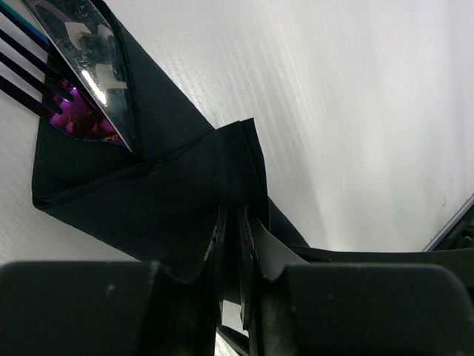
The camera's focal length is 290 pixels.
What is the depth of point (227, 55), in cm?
15.5
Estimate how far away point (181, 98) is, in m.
0.143
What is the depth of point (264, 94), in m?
0.171
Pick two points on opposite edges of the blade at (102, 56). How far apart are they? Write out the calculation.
Physical span ≈ 2.1 cm
Endpoints: (77, 75), (117, 46)
Span in the image = √((117 − 77)² + (75 − 46)²) = 49 px
